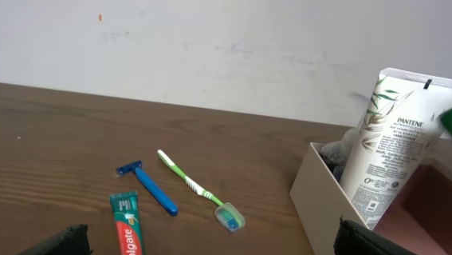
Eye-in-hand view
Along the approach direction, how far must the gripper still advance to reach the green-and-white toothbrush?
6.9 inches.
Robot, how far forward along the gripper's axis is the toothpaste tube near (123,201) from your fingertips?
7.3 inches.
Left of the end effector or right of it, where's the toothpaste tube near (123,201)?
Left.
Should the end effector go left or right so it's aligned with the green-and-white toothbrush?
Right.
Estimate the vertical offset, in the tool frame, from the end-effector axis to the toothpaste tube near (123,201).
Down 5.2 inches.
